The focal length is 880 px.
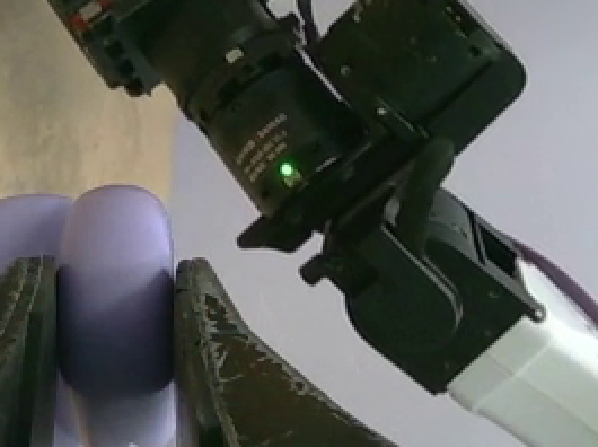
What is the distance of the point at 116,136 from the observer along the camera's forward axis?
63.6cm

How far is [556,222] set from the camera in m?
0.816

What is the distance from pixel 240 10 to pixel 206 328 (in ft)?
0.941

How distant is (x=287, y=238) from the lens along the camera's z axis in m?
0.378

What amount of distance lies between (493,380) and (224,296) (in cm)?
27.7

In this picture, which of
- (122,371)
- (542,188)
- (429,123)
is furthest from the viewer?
(542,188)

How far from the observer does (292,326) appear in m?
0.821

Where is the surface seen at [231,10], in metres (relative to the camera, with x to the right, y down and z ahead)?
(-0.029, -0.093, 0.376)

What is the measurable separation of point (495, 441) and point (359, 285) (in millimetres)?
491

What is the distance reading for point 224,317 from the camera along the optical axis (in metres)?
0.117

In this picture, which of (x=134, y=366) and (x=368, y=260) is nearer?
(x=134, y=366)

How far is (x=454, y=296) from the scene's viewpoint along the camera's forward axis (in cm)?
36.0

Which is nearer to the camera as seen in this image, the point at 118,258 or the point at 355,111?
the point at 118,258

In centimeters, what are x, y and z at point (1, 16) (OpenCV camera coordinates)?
(-15.3, -10.6, 42.8)

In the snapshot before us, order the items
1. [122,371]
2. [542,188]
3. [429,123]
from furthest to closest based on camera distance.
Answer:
[542,188] → [429,123] → [122,371]

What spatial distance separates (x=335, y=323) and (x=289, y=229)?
1.485 feet

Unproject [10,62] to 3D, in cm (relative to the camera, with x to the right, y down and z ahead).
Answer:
(-15.2, -8.4, 44.2)

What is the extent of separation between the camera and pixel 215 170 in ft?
2.712

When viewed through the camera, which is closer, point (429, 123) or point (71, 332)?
point (71, 332)

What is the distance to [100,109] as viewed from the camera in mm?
596

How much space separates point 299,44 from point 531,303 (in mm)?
144

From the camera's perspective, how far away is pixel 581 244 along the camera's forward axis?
817 mm

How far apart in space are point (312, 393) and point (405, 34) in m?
0.268
